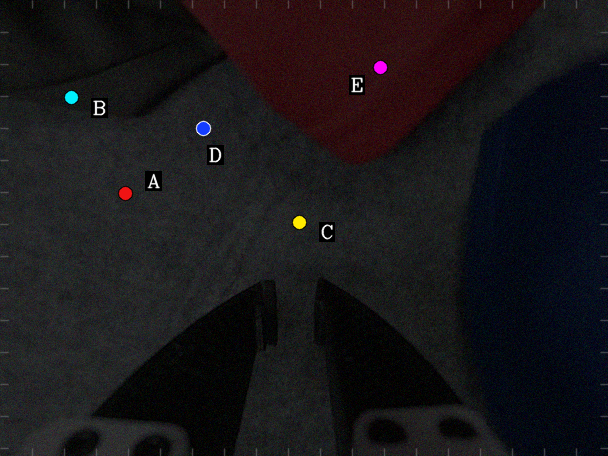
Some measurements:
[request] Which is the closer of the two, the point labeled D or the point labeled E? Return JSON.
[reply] {"value": "point labeled E"}
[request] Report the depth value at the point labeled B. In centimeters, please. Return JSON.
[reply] {"value_cm": 12.3}
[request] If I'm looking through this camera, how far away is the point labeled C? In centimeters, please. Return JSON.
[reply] {"value_cm": 13.0}
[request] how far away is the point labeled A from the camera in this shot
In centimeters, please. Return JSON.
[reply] {"value_cm": 12.9}
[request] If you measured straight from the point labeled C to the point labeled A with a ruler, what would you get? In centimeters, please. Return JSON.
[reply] {"value_cm": 5.3}
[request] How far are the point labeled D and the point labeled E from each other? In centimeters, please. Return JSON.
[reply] {"value_cm": 5.7}
